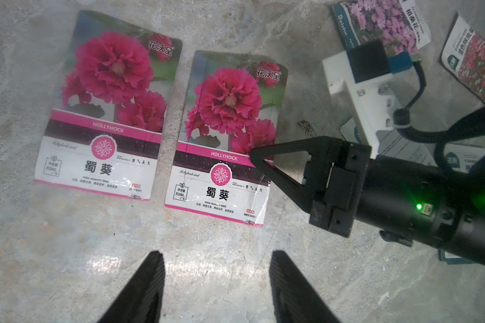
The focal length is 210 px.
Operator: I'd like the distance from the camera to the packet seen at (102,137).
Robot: ~22.2 centimeters
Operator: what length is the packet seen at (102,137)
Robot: ~17.6 centimeters
